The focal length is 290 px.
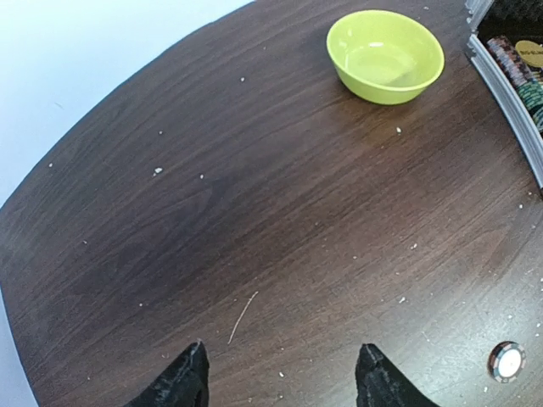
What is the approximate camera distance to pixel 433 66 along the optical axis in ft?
0.732

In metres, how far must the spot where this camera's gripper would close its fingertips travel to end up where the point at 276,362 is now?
0.152

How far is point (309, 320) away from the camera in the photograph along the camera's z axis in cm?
22.9

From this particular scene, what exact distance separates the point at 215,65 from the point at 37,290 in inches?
15.04

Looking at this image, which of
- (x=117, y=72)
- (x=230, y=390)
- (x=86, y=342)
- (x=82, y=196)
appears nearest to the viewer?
(x=230, y=390)

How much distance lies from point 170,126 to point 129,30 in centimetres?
15.9

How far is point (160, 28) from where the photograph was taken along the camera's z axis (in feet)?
1.019

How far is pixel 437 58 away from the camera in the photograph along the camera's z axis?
0.713ft

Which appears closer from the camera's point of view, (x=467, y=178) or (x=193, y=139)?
(x=467, y=178)

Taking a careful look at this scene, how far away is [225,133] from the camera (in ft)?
0.936

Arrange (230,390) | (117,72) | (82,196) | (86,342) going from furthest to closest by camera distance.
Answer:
(117,72) → (82,196) → (86,342) → (230,390)

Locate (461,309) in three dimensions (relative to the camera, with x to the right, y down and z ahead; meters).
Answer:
(0.161, 0.086, 0.207)

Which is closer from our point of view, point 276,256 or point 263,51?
point 276,256

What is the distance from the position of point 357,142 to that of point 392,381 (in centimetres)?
22.9

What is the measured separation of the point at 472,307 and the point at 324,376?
0.476 ft

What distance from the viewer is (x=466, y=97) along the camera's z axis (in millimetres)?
252

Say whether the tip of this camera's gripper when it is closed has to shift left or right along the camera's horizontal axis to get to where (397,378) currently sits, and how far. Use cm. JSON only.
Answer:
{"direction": "right", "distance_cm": 3.2}

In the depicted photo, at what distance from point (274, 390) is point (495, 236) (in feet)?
0.811

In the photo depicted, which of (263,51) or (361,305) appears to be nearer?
(361,305)

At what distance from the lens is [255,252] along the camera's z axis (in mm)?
250

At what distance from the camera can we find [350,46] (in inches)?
10.28

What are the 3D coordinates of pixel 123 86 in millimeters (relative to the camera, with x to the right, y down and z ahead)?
(-220, -179, 338)

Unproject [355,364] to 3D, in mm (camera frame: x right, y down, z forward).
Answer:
(65, 129, 213)

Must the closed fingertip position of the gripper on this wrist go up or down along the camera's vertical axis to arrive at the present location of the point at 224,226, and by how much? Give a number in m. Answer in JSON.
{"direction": "up", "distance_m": 0.039}

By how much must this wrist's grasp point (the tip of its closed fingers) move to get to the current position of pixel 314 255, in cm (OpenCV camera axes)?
(3.0, -1.6, 14.8)

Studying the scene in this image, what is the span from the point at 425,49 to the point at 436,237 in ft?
0.618

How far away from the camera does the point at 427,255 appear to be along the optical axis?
225mm
